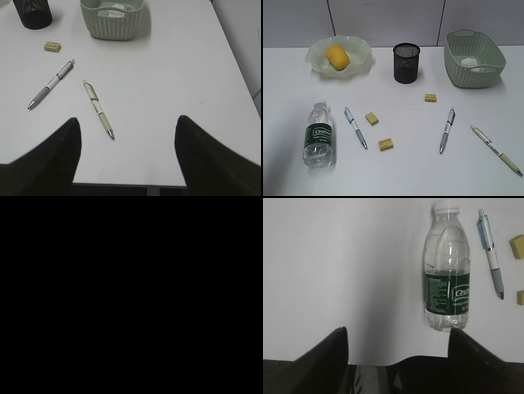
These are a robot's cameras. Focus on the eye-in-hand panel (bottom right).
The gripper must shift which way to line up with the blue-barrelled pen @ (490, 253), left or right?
right

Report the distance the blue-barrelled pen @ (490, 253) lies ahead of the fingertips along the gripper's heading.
20.3 cm

